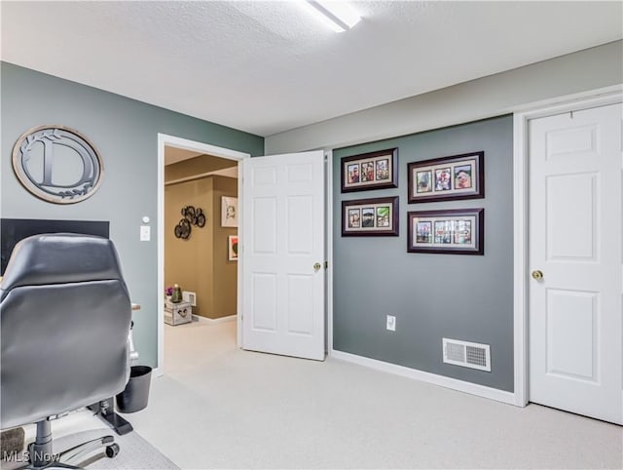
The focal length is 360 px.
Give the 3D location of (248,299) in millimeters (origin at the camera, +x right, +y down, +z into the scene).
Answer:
(-671, 692, 3871)

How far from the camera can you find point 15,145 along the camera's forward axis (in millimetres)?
2367

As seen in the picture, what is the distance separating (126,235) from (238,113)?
4.78 ft

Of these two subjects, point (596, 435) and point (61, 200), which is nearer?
point (596, 435)

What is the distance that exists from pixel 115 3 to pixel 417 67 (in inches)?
71.6

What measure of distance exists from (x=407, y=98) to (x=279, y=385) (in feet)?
8.46

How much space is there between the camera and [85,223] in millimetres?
2619

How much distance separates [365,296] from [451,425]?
4.43 ft

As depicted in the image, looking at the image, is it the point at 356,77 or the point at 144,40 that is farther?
the point at 356,77

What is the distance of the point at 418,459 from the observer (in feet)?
6.38

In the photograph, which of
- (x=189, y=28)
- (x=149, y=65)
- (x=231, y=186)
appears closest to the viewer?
(x=189, y=28)

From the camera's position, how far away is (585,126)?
2381mm

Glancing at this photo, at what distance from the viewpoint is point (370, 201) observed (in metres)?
3.39

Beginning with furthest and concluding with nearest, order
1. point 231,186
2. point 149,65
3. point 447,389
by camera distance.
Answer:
point 231,186 → point 447,389 → point 149,65

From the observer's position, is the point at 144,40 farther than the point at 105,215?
No

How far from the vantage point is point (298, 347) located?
3.61 meters

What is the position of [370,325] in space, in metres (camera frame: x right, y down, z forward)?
(0.55, 0.84, 3.39)

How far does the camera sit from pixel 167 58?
7.63 feet

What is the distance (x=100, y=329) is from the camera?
5.25 feet

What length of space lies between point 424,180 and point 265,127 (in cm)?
176

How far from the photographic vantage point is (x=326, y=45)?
85.7 inches

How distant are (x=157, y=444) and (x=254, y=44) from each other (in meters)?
2.40

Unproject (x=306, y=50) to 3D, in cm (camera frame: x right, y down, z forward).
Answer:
(-3, -114, 223)
